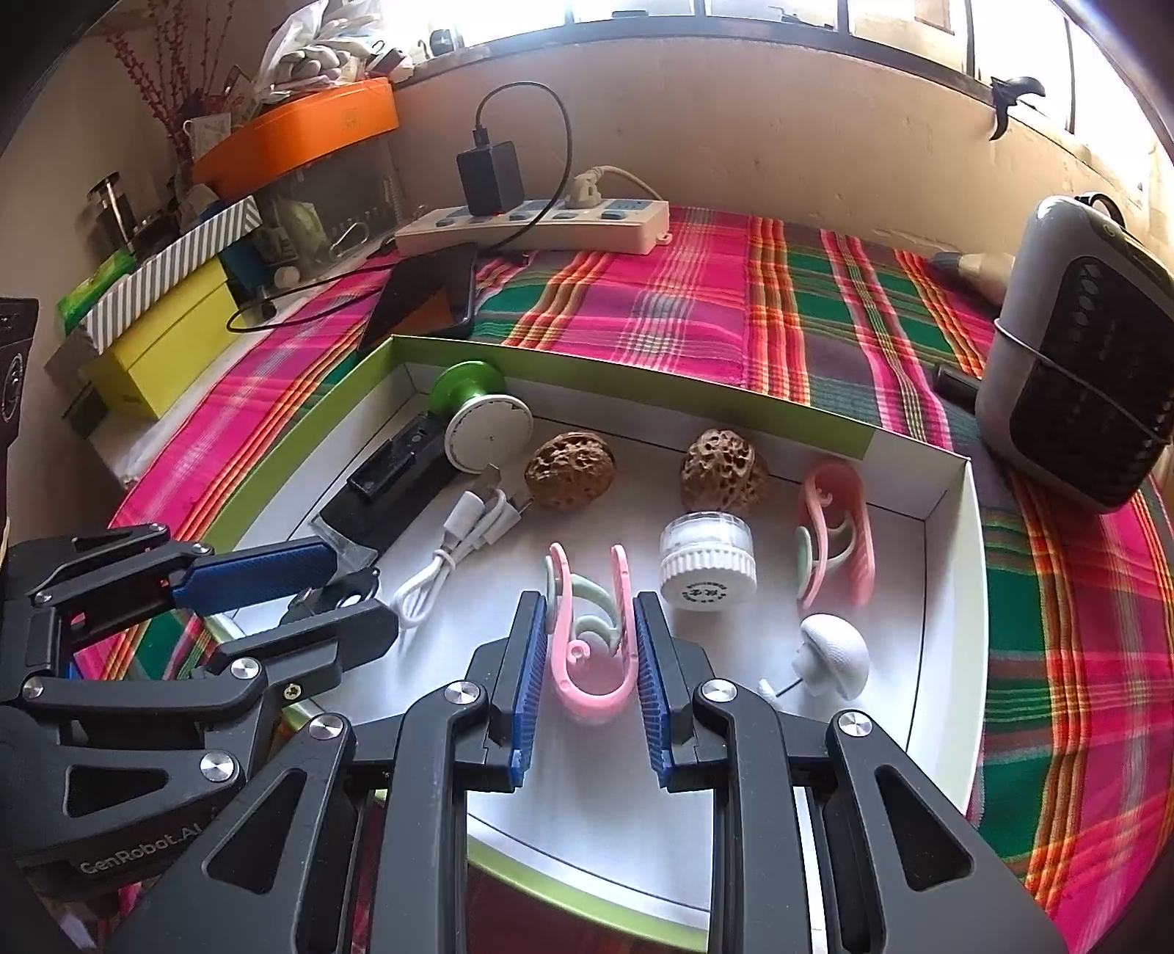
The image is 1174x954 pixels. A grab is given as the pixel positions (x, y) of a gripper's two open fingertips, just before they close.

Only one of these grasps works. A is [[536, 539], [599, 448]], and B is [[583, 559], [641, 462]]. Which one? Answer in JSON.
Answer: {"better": "A", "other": "slips"}

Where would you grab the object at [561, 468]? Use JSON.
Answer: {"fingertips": [[519, 517], [627, 466]]}

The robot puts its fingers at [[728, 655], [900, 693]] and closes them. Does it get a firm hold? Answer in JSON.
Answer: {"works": true}

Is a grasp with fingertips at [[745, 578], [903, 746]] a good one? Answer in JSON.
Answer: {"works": false, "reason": "blocked"}

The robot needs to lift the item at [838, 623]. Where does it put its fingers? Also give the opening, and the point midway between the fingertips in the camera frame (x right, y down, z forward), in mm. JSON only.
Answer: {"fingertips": [[749, 641], [886, 691]], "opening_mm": 46, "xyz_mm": [66, 49, 106]}

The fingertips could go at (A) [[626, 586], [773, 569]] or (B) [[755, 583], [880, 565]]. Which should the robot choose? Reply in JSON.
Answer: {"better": "A", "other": "finger_hits_object"}

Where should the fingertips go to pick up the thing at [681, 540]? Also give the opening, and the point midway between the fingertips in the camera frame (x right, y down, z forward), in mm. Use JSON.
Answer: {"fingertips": [[695, 674], [705, 500]], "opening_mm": 59, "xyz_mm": [35, 26, 129]}

